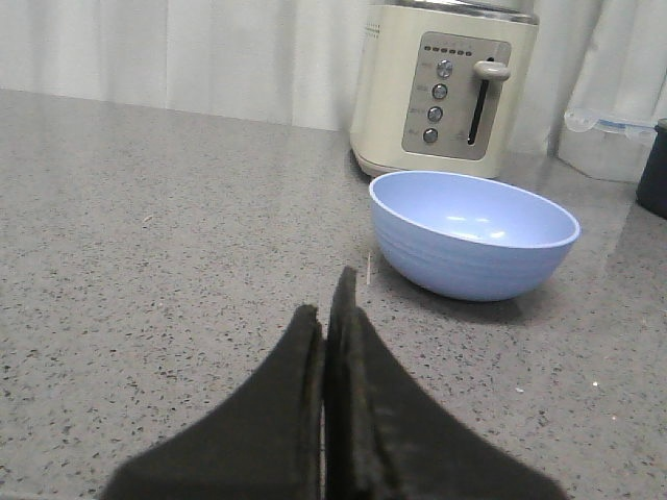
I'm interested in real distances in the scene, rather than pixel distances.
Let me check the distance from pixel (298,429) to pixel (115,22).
approx. 30.0 in

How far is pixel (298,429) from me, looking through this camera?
approx. 2.7 in

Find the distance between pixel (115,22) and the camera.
approx. 27.6 in

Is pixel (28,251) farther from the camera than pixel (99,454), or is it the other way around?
pixel (28,251)

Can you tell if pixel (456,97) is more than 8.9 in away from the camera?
yes

